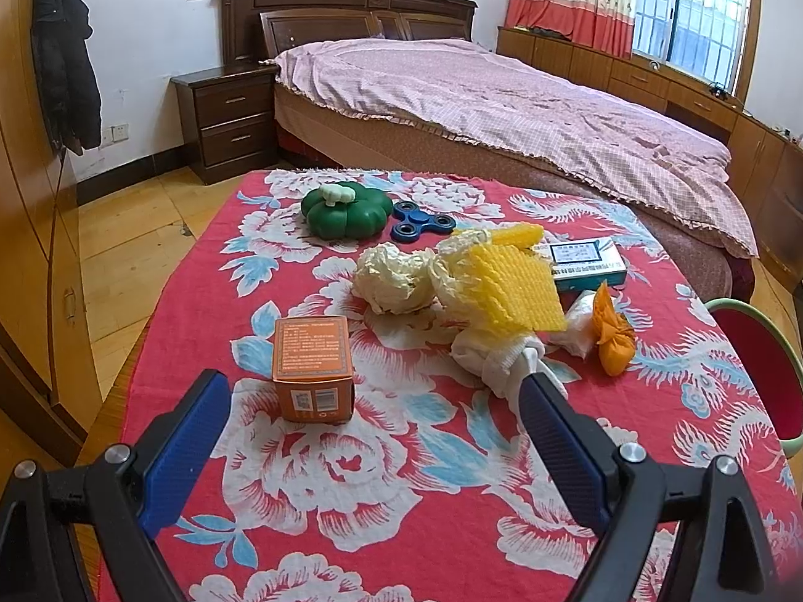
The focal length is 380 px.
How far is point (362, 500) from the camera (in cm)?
17.9
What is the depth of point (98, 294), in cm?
103.8
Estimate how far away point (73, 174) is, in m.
1.384
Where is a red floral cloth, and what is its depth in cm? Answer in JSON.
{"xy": [381, 478], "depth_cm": 19.0}
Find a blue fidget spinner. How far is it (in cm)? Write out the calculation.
Pixel: (421, 220)
Edges: (395, 221), (454, 228)
Apparent size = √((454 - 395)² + (228 - 221)²) = 59 px
True size ≈ 6.2 cm
Depth = focal length × true size / apparent size = 380 × 6.2 / 59 = 39.9 cm
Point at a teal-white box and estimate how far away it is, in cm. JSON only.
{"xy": [588, 259], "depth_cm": 30.5}
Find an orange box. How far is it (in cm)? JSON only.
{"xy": [313, 367], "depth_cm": 19.8}
